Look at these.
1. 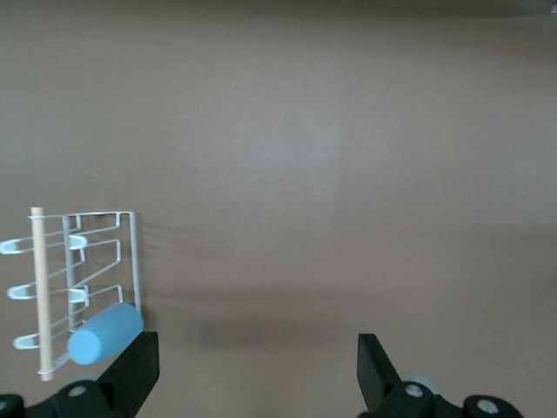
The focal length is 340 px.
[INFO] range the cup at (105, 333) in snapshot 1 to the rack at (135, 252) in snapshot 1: 0.168 m
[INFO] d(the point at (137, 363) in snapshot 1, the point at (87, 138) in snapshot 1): 0.636 m
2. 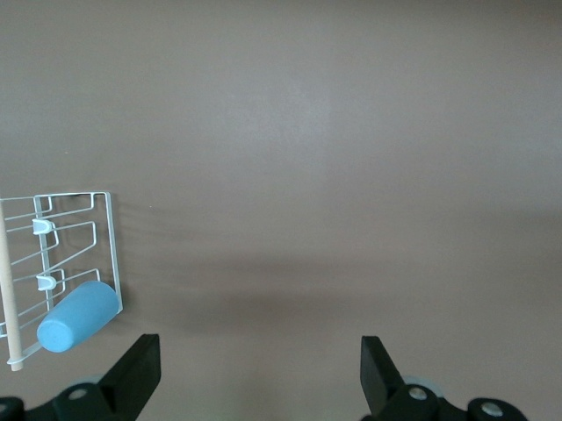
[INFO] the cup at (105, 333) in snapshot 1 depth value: 0.521 m
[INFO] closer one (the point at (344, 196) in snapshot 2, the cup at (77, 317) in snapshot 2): The cup at (77, 317) in snapshot 2
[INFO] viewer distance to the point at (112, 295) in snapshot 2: 0.601 m
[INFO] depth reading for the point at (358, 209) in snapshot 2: 0.614 m
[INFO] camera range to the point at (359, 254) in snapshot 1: 0.647 m
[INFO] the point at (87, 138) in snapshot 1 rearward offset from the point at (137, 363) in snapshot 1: 0.514 m
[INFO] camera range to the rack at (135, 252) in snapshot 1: 0.648 m
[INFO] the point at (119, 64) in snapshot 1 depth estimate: 0.636 m
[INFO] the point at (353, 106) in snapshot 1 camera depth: 0.636 m
